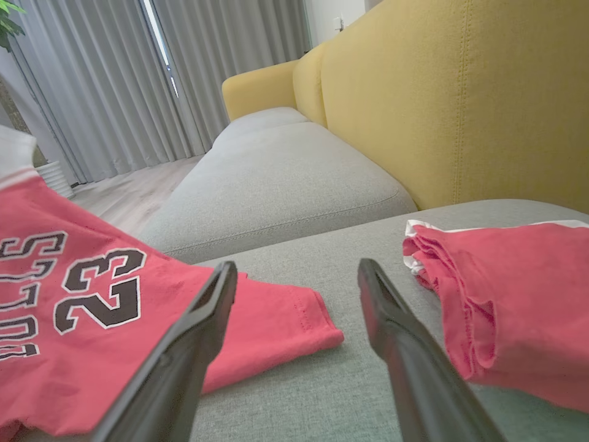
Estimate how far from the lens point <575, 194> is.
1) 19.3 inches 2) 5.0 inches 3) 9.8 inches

1

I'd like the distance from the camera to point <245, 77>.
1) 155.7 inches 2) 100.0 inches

2

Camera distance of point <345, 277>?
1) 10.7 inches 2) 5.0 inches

1

